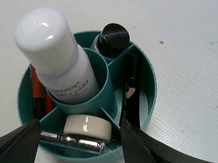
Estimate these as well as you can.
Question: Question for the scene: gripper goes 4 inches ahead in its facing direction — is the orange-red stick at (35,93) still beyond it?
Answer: no

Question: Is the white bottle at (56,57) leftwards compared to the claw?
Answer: yes

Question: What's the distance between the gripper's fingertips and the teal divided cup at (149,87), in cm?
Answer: 10.3 centimetres

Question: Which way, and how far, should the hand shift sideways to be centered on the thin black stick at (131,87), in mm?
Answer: right by 54 millimetres

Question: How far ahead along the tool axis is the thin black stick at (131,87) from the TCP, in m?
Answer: 0.065 metres

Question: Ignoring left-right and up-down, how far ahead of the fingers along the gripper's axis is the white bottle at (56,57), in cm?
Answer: 1.9 centimetres

